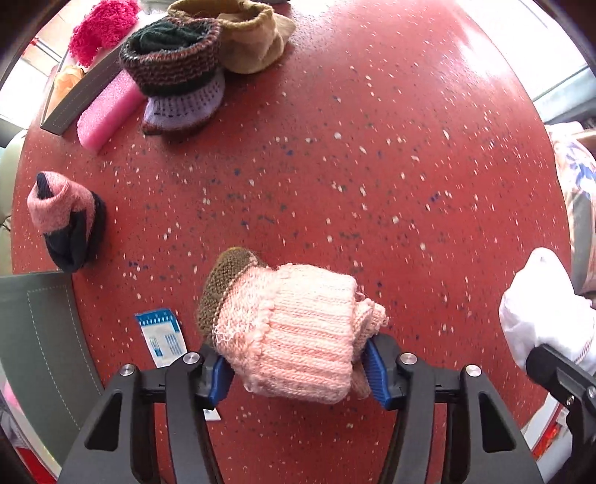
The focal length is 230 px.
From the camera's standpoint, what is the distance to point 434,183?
6.50 inches

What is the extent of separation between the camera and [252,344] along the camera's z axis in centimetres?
7.3

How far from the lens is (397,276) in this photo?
16.7cm

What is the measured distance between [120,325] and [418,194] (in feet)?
0.959

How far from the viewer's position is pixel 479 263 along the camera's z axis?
0.546ft

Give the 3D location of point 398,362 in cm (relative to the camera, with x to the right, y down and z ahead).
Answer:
(3.6, 4.0, 7.2)

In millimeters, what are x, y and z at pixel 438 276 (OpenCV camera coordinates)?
(116, 19, 166)

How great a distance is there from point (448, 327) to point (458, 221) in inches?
3.72

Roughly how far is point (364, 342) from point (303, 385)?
0.032 m

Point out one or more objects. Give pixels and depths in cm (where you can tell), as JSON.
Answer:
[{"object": "grey box", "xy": [75, 111]}, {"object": "pink knitted sock", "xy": [294, 331], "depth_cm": 7.7}, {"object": "pink sponge", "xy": [108, 108]}, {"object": "brown sock", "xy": [242, 40]}, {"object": "striped sock", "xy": [174, 75], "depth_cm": 9.3}, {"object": "red tabletop", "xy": [372, 148], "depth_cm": 16.5}]

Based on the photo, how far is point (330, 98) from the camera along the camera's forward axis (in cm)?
16.3

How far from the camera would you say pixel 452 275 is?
16.7 centimetres

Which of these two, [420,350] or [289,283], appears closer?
[289,283]

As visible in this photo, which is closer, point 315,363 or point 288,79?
point 315,363

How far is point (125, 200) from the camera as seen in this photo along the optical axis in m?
0.162

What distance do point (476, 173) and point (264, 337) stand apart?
23.3cm

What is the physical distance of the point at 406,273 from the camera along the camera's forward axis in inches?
6.55
